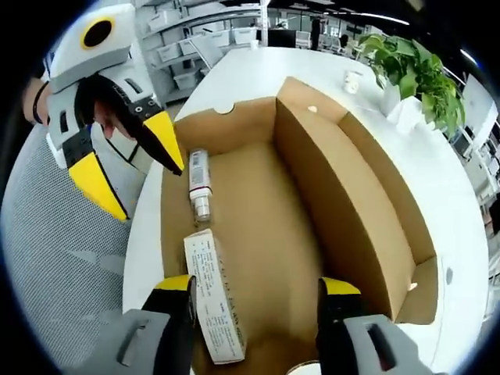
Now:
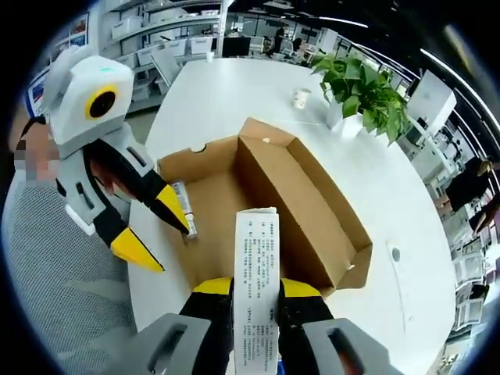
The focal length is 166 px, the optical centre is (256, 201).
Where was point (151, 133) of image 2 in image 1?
[185, 108]
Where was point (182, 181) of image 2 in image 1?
[204, 151]
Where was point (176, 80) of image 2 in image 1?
[219, 64]
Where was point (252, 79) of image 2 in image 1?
[299, 64]
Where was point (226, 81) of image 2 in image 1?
[271, 64]
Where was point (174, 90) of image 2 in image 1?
[215, 71]
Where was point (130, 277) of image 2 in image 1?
[127, 255]
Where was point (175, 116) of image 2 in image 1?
[213, 92]
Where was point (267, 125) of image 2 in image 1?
[313, 89]
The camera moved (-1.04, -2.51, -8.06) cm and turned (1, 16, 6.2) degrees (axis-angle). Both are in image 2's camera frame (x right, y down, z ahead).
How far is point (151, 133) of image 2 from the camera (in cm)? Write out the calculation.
Match in image 1: (185, 108)
Lens distortion: too large to triangulate
Depth ≈ 38.6 cm
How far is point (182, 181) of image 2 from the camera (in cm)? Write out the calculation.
Match in image 1: (204, 151)
Lens distortion: too large to triangulate
Depth ≈ 29.2 cm
